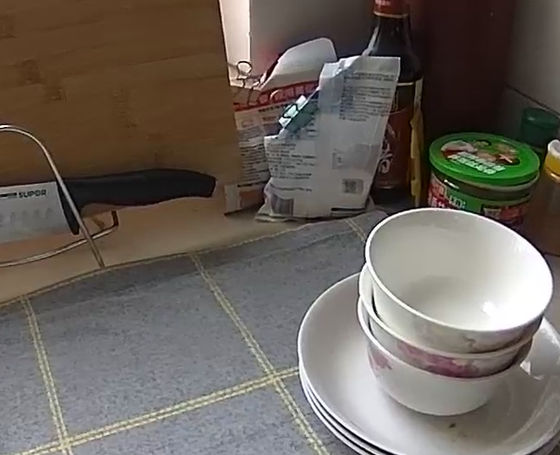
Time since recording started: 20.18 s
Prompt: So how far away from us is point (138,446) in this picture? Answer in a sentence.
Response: From the viewpoint of this photo, point (138,446) is 37.9 cm away.

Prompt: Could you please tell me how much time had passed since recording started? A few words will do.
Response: 20.18 seconds

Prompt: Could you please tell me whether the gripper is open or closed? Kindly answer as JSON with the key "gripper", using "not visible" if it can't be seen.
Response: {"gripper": "not visible"}

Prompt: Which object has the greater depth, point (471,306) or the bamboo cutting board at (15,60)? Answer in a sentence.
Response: Depth comparison of point (471,306) and the bamboo cutting board at (15,60): the farther is the bamboo cutting board at (15,60).

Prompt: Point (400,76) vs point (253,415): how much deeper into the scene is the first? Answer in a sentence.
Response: The offset in depth of point (400,76) relative to point (253,415) is 16.7 cm.

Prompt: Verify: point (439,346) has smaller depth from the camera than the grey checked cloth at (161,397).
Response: yes

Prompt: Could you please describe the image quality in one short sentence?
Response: The image is slightly soft and grainy, with fine text hard to read.

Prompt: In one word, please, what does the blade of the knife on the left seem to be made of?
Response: Metal

